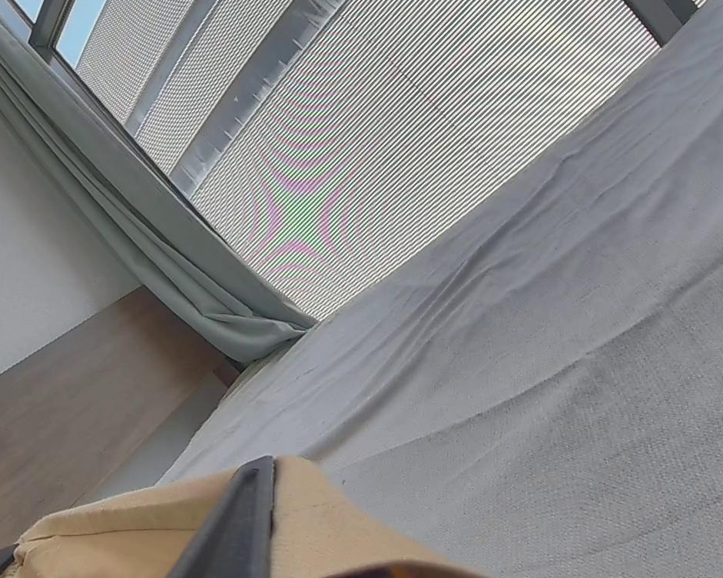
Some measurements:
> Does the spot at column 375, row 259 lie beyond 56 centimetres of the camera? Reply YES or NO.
YES
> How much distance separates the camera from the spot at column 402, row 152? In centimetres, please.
The spot at column 402, row 152 sits about 104.2 centimetres away.
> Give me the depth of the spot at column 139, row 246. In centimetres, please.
Looks like 113.3 centimetres.
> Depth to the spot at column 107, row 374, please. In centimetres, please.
Roughly 99.1 centimetres.
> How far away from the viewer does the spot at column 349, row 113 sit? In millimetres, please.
Its depth is about 1030 millimetres.
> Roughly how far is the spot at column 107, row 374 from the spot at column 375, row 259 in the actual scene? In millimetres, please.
It comes to 852 millimetres.
